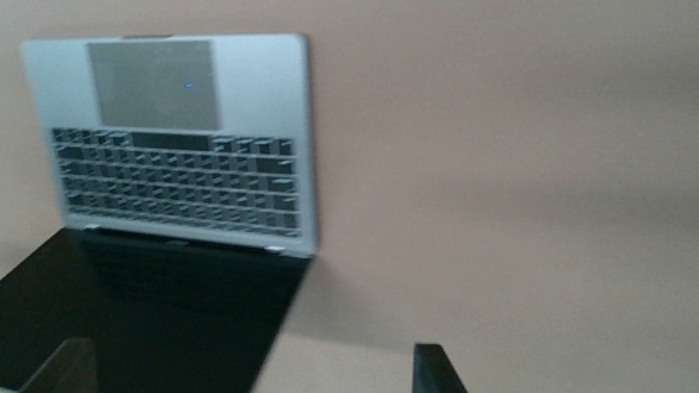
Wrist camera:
Prompt: What's the distance from the claw tips to the slim grey metal laptop at (176, 137)?
Response: 0.381 metres

